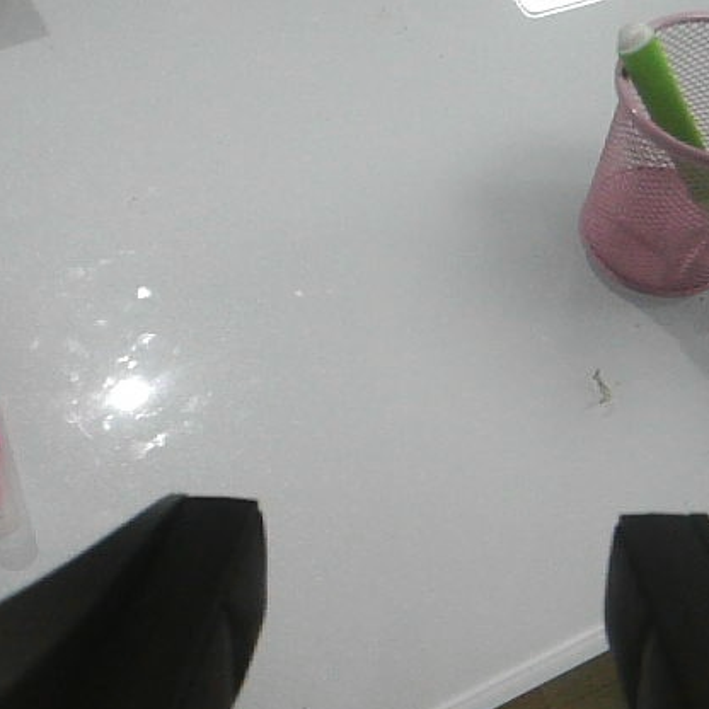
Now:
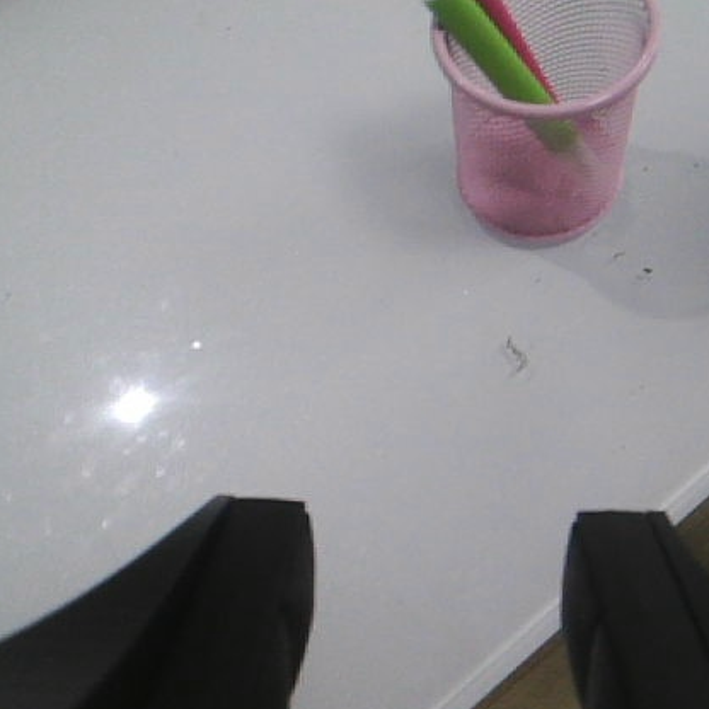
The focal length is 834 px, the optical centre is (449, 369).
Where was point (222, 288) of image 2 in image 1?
[333, 254]
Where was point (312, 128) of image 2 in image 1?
[454, 137]
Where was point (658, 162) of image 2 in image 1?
out of view
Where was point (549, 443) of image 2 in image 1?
[613, 481]
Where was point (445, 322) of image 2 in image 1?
[538, 342]
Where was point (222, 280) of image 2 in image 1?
[335, 246]
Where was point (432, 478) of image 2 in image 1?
[491, 481]
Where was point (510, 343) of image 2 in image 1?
[597, 376]
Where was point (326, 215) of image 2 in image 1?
[447, 216]
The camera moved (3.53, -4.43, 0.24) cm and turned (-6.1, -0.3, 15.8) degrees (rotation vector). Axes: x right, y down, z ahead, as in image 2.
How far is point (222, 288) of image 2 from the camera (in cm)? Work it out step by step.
Same point in image 1: (333, 254)
Lens distortion: small
Without the rotation = (333, 254) rotated by (6.1, 0.3, -15.8) degrees = (296, 199)
Disparity in y = 199 − 288 = -89 px
Pixels from centre = 199 − 369 = -170 px
Depth = (focal length × move down − pixels from centre × move ahead) / disparity = (834 × (-4.43) − (-170) × 0.24) / (-89) = (-3694.62 − (-40.8)) / (-89) = -3653.82 / (-89) = 41.1 cm
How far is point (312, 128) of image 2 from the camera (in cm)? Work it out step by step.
Same point in image 1: (454, 137)
Lens distortion: small
Without the rotation = (454, 137) rotated by (6.1, 0.3, -15.8) degrees = (380, 46)
Disparity in y = 46 − 128 = -82 px
Pixels from centre = 46 − 369 = -323 px
Depth = (focal length × move down − pixels from centre × move ahead) / disparity = (834 × (-4.43) − (-323) × 0.24) / (-82) = (-3694.62 − (-77.52)) / (-82) = -3617.1 / (-82) = 44.1 cm
